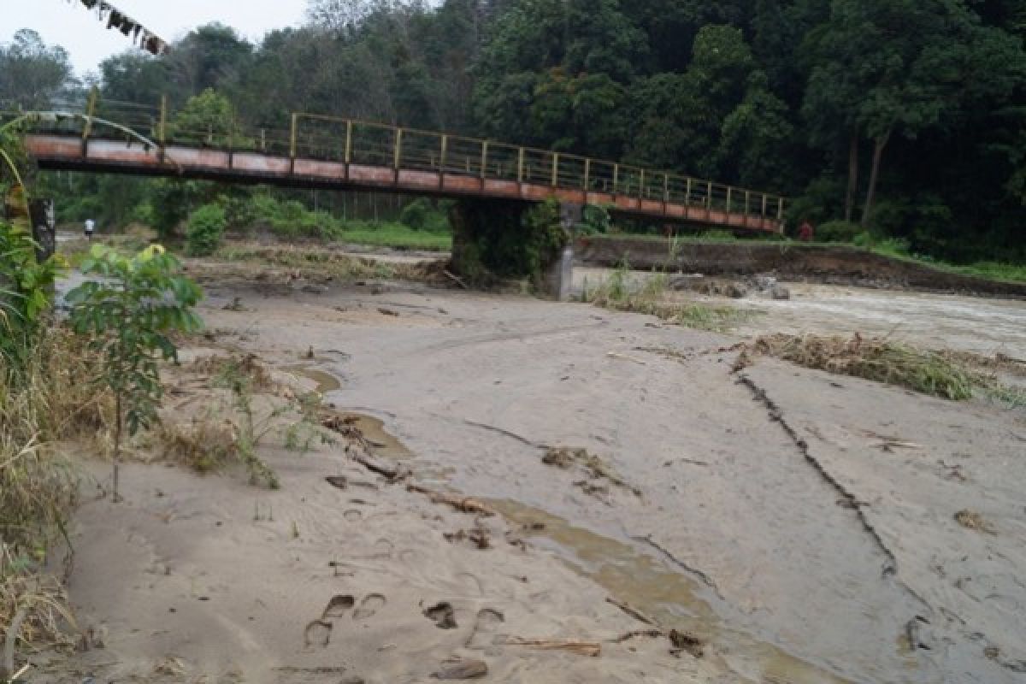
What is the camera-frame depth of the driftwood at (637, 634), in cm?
468.0
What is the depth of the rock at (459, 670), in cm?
405.1
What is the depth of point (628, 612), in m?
4.996
